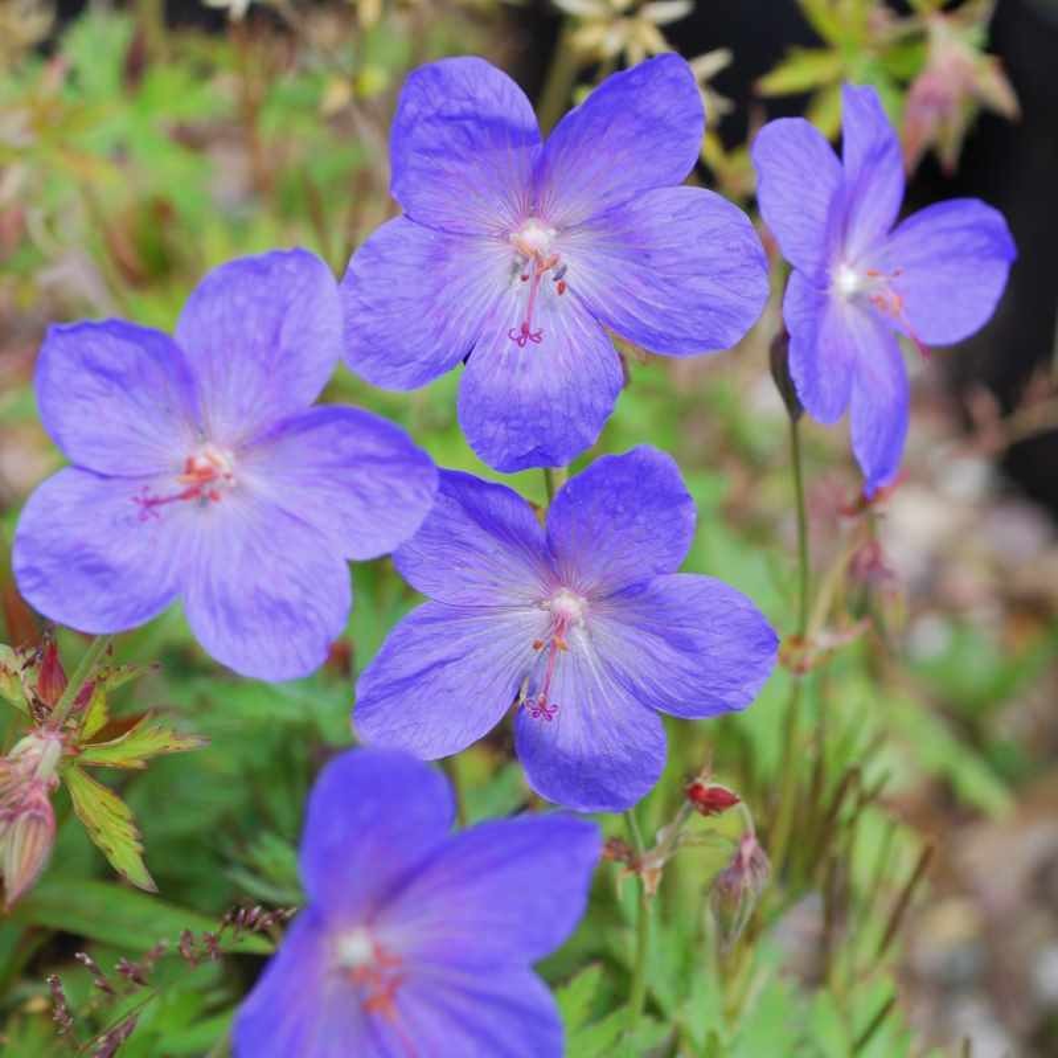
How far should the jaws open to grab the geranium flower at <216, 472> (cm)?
Somewhere near 4.4 centimetres.

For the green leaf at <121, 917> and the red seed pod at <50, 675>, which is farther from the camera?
That would be the green leaf.

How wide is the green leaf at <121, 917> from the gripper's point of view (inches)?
I'd estimate 0.3 inches.

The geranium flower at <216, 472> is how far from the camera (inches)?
Maybe 9.4 inches.

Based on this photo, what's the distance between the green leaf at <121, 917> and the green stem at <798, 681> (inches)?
I get 3.8 inches.

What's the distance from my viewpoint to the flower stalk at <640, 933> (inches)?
Looks like 10.2 inches.

